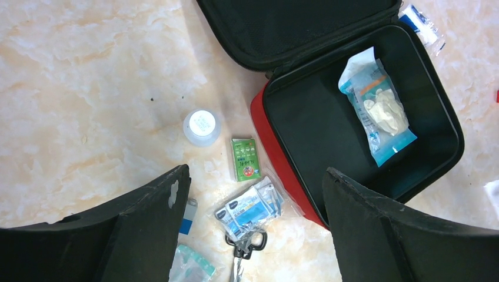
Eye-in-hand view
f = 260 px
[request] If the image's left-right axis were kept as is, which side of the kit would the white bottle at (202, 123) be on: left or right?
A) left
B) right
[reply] A
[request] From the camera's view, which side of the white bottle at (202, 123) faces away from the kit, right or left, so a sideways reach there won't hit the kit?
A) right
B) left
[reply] B
